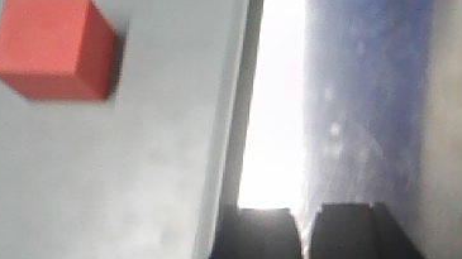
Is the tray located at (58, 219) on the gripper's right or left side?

left

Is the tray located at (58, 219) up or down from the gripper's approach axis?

down

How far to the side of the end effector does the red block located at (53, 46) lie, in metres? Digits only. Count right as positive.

-0.097

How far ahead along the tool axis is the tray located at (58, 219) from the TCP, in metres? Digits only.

0.120

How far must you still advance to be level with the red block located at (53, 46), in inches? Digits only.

5.3

